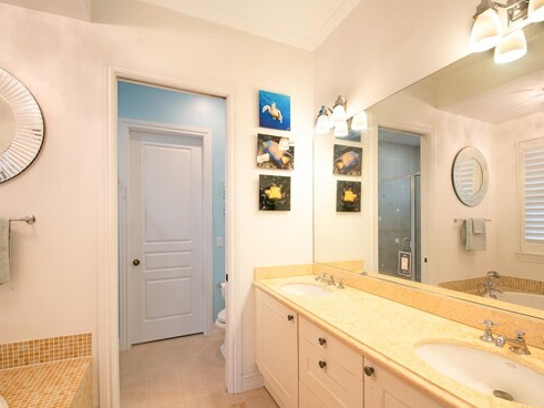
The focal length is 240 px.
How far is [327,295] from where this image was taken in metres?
1.66

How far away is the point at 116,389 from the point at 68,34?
7.24 ft

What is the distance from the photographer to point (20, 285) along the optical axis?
125 cm

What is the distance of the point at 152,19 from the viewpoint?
1.64 metres

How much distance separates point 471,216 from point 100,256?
6.61 ft

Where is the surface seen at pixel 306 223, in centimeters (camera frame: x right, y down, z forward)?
(27, 18, 211)

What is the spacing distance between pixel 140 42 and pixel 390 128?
172cm

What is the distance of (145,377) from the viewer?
185 cm

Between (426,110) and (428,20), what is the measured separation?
0.47 m

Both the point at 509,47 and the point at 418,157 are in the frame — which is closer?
the point at 509,47

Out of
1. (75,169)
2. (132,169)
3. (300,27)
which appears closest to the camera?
(75,169)

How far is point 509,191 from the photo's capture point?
1092 millimetres

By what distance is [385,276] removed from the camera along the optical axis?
1.58m

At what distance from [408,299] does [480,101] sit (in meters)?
1.02

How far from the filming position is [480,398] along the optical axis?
0.66m

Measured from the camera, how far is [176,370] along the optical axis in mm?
1957

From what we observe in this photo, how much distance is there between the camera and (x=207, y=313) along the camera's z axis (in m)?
2.64

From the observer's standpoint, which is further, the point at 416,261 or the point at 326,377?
the point at 416,261

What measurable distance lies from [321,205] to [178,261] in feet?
5.43

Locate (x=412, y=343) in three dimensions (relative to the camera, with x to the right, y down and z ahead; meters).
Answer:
(0.53, 0.54, 0.96)

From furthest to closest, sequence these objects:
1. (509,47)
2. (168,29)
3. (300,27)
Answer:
(300,27) → (168,29) → (509,47)

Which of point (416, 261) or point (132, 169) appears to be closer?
point (416, 261)

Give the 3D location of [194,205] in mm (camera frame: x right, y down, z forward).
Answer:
(-895, 28, 2680)
